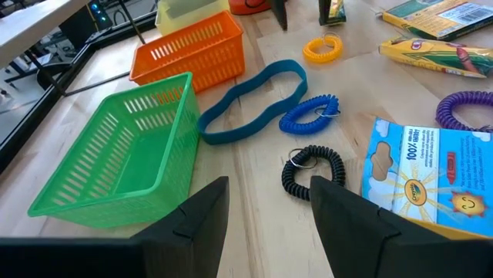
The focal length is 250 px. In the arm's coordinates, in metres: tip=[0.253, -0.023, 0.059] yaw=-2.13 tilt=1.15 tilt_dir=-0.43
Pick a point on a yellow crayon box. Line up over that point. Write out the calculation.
Yellow crayon box: at (441, 56)
Going straight down, the gripper lands at: (299, 252)
Error right in the image ≈ 0.153 m
Error up in the image ≈ 0.146 m
Image right, in the arm's axes = (cos(yaw), sin(yaw)) = (cos(-2.13), sin(-2.13)) = (-0.531, -0.848)
Image up, in the arm's axes = (-sin(yaw), cos(yaw)) = (0.848, -0.531)
Move = error right × image right + error up × image up = 0.153 × (-0.531, -0.848) + 0.146 × (0.848, -0.531) = (0.043, -0.207) m
Target = tip + move = (0.253, -0.023) + (0.043, -0.207) = (0.296, -0.230) m
Distance to move = √(0.043² + (-0.207)²) = 0.211 m
Already lined up (within 0.02 m)? 0.211 ≥ 0.02, so no
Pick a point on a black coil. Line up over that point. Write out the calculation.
Black coil: at (317, 151)
Going straight down, the gripper lands at: (299, 252)
Error right in the image ≈ 0.027 m
Error up in the image ≈ 0.074 m
Image right, in the arm's axes = (cos(yaw), sin(yaw)) = (cos(-2.13), sin(-2.13)) = (-0.531, -0.848)
Image up, in the arm's axes = (-sin(yaw), cos(yaw)) = (0.848, -0.531)
Move = error right × image right + error up × image up = 0.027 × (-0.531, -0.848) + 0.074 × (0.848, -0.531) = (0.048, -0.062) m
Target = tip + move = (0.253, -0.023) + (0.048, -0.062) = (0.301, -0.085) m
Distance to move = √(0.048² + (-0.062)²) = 0.078 m
Already lined up (within 0.02 m)? 0.078 ≥ 0.02, so no
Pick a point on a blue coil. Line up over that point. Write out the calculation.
Blue coil: at (290, 127)
Going straight down, the gripper lands at: (299, 252)
Error right in the image ≈ 0.008 m (as if seen from straight overhead; perspective puts the point's pixel left of the landing spot)
Error up in the image ≈ 0.111 m
Image right, in the arm's axes = (cos(yaw), sin(yaw)) = (cos(-2.13), sin(-2.13)) = (-0.531, -0.848)
Image up, in the arm's axes = (-sin(yaw), cos(yaw)) = (0.848, -0.531)
Move = error right × image right + error up × image up = 0.008 × (-0.531, -0.848) + 0.111 × (0.848, -0.531) = (0.090, -0.066) m
Target = tip + move = (0.253, -0.023) + (0.090, -0.066) = (0.343, -0.089) m
Distance to move = √(0.090² + (-0.066)²) = 0.112 m
Already lined up (within 0.02 m)? 0.112 ≥ 0.02, so no
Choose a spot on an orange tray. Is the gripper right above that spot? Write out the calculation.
Orange tray: at (201, 50)
Going straight down, the gripper lands at: (299, 252)
Error right in the image ≈ -0.076 m
Error up in the image ≈ 0.221 m
Image right, in the arm's axes = (cos(yaw), sin(yaw)) = (cos(-2.13), sin(-2.13)) = (-0.531, -0.848)
Image up, in the arm's axes = (-sin(yaw), cos(yaw)) = (0.848, -0.531)
Move = error right × image right + error up × image up = -0.076 × (-0.531, -0.848) + 0.221 × (0.848, -0.531) = (0.228, -0.053) m
Target = tip + move = (0.253, -0.023) + (0.228, -0.053) = (0.481, -0.076) m
Distance to move = √(0.228² + (-0.053)²) = 0.234 m
Lined up (within 0.02 m)? 0.234 ≥ 0.02, so no
